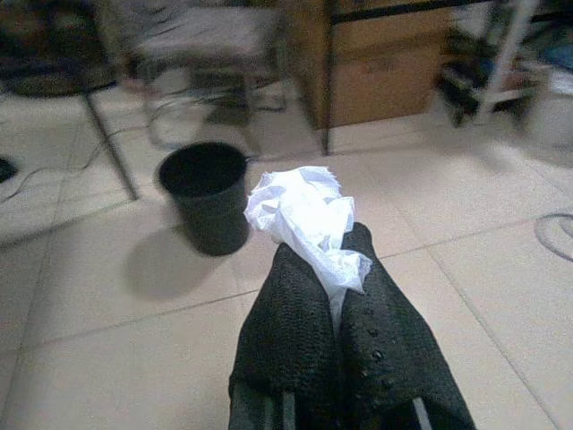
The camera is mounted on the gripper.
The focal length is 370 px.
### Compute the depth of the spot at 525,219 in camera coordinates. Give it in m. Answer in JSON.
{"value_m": 1.071}

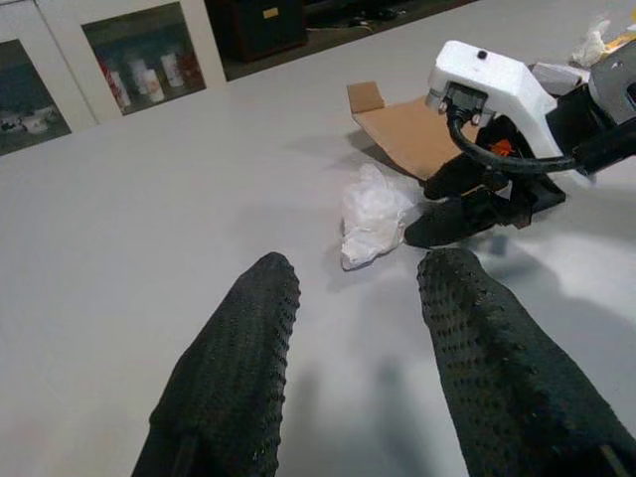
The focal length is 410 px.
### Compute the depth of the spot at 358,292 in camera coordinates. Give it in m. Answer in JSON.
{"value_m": 0.259}

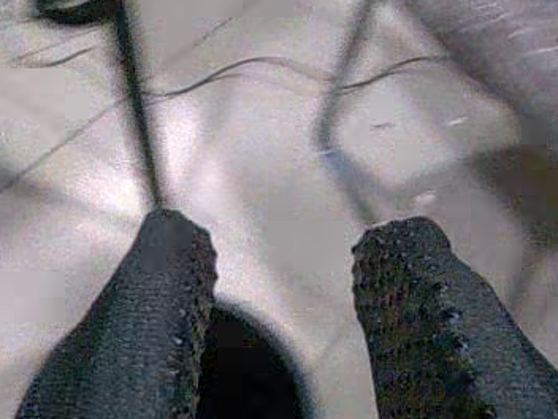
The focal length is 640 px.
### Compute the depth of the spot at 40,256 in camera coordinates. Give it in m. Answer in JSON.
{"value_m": 0.876}

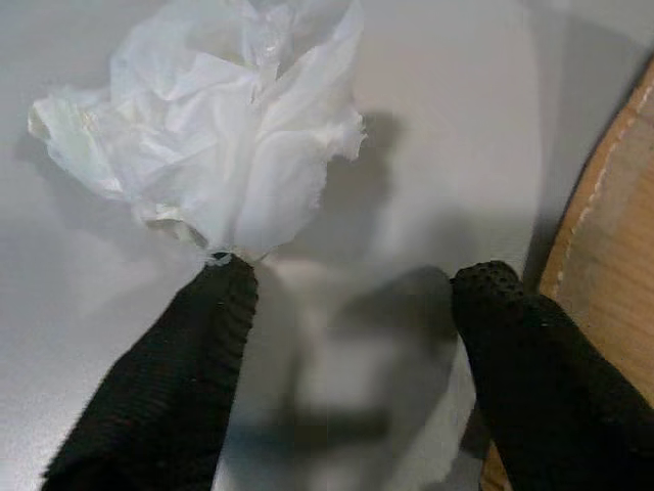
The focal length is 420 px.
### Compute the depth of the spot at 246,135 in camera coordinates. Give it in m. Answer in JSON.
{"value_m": 0.090}

